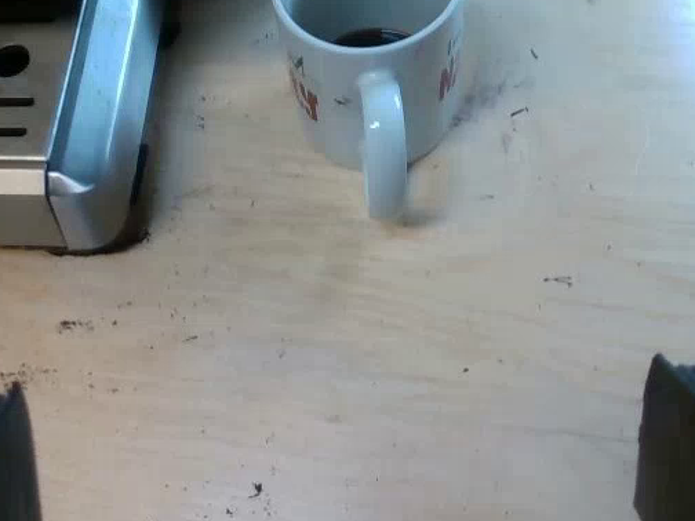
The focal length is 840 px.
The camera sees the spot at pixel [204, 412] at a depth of 15.0 in.
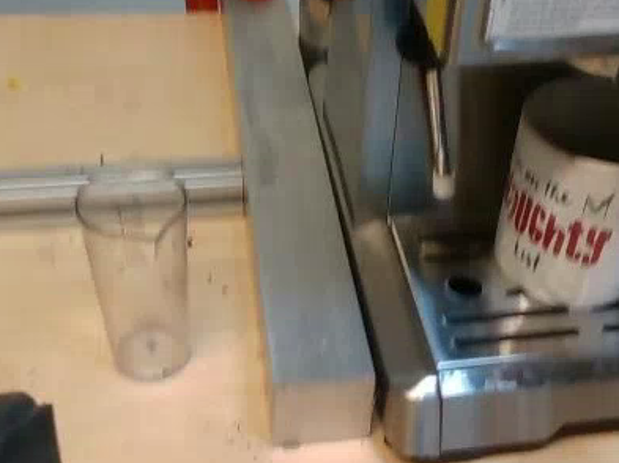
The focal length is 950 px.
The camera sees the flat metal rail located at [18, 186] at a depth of 23.9 in.
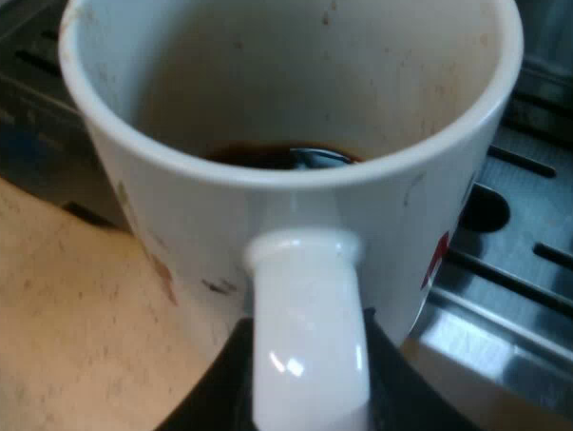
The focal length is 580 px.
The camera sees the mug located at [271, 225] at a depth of 3.9 in.
